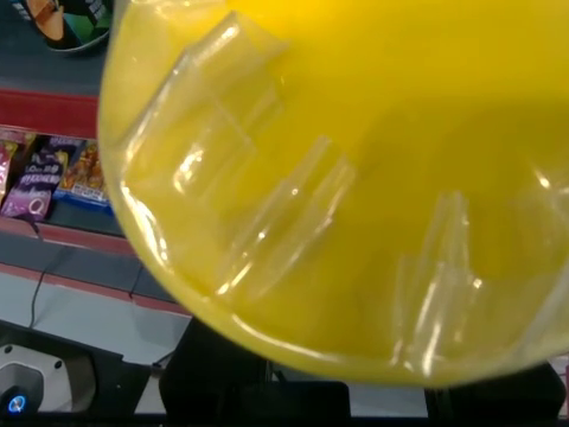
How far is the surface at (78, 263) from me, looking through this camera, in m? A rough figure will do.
1.24 m.
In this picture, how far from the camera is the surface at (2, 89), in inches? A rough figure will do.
14 in.
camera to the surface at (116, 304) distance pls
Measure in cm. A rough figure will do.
123 cm.
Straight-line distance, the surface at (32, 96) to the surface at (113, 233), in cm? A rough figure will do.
46 cm.
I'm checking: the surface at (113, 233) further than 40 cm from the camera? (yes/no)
Yes.
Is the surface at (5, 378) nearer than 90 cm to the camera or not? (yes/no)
Yes.
